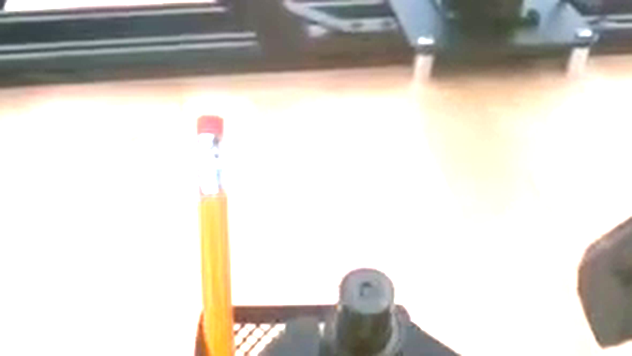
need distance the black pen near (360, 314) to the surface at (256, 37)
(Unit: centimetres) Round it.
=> 39 cm
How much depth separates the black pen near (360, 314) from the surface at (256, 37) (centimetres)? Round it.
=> 37 cm
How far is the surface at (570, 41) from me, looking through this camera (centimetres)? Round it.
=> 47 cm
